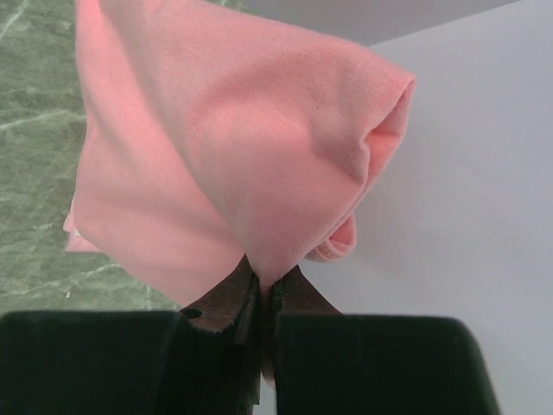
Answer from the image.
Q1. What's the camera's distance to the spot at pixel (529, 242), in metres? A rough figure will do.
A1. 0.30 m.

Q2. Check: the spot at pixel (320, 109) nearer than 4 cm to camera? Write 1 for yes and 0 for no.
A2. 0

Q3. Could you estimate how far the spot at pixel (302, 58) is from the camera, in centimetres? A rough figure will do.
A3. 11 cm.

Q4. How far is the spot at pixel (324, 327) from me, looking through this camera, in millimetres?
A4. 33 mm.

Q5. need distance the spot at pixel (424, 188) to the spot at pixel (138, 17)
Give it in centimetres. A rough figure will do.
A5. 34 cm.

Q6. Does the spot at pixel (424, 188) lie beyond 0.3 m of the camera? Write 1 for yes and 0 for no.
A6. 1

